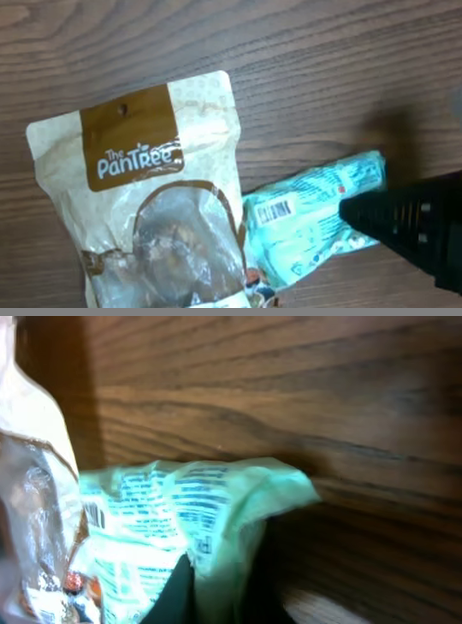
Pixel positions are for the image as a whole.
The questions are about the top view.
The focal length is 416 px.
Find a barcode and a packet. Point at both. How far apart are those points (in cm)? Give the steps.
Barcode: pixel (274, 211), depth: about 31.9 cm
Packet: pixel (308, 215), depth: about 31.9 cm
Difference in the image plane: about 2.6 cm
Depth difference = 31.9 - 31.9 = 0.0 cm
Distance = sqrt(difference in the image plane^2 + depth difference^2) = sqrt(2.6^2 + 0.0^2) = 2.6 cm
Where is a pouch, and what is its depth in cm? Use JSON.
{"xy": [162, 235], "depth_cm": 30.0}
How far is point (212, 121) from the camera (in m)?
0.295
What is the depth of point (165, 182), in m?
0.294
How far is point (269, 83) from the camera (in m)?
0.331
